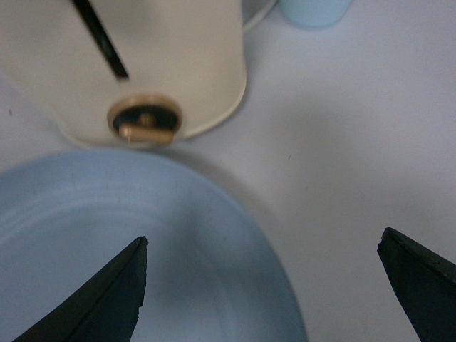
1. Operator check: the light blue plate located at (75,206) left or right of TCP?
Left for the light blue plate located at (75,206).
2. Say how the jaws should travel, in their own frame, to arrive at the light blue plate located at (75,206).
Move 10.3 centimetres to the left, 3.5 centimetres down and 6.5 centimetres forward.
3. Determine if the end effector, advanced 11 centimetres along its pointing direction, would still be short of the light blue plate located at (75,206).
nope
